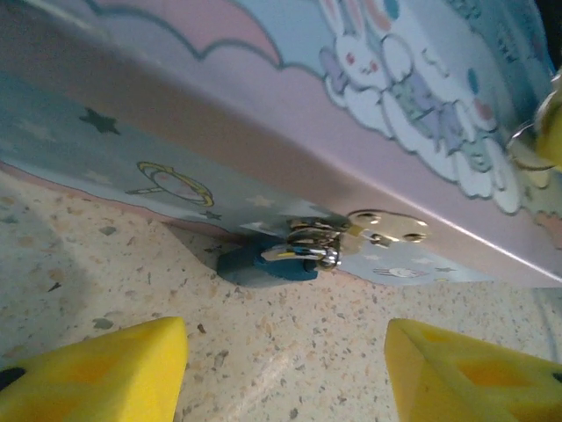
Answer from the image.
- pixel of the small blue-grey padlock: column 262, row 263
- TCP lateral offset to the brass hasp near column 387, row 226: 2.3 cm to the right
